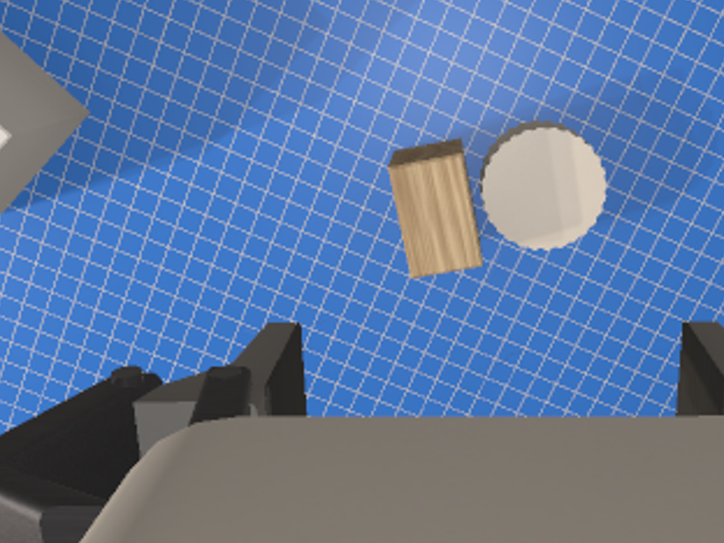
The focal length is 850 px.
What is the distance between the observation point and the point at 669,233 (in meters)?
0.375

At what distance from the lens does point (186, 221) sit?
396 millimetres

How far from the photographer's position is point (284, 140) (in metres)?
0.380

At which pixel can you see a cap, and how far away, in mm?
(541,184), 351 mm

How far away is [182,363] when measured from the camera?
417 mm

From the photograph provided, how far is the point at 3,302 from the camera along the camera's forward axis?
41.7cm

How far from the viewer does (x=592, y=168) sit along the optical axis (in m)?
0.347

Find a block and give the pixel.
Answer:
(435, 207)
